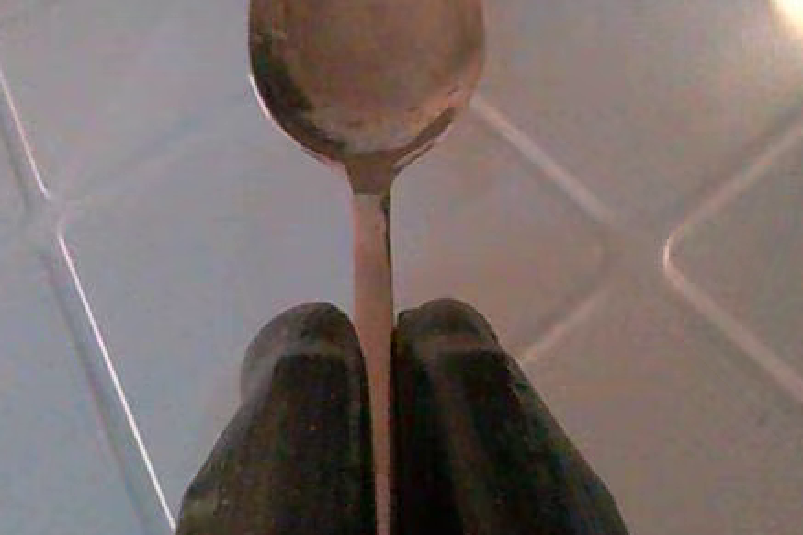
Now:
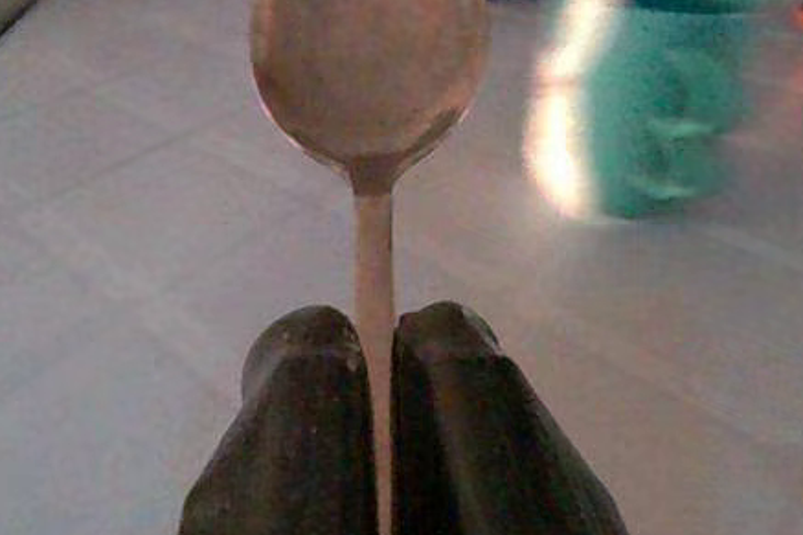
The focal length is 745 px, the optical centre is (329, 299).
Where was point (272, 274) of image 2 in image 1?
[242, 183]
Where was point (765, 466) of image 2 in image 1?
out of view
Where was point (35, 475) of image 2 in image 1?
out of view
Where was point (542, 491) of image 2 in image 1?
on the gripper
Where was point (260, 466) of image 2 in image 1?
on the gripper
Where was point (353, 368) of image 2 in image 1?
on the gripper
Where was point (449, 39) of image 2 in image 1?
moved
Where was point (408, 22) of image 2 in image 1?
moved
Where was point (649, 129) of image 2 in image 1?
out of view
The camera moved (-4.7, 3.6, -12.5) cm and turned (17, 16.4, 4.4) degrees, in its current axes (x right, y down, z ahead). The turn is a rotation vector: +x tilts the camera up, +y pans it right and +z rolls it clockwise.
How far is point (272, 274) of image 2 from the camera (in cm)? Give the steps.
Match in image 1: (242, 183)
Lens distortion: small
Corrected for the turn = (242, 183) rotated by (-17, -16.4, -4.4) degrees = (10, 423)
Shift in x = 10 - 272 = -262 px
Pixels from centre = 10 - 329 = -319 px
Depth = (focal length * move right - pixels from centre * move ahead) / shift = (745 * (-4.7) - (-319) * (-12.5)) / (-262) = (-3501.5 - 3987.5) / (-262) = -7489 / (-262) = 28.6 cm
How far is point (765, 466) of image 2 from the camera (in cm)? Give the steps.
Match in image 1: out of view, so can't triangulate
Depth by eye: about 20.4 cm
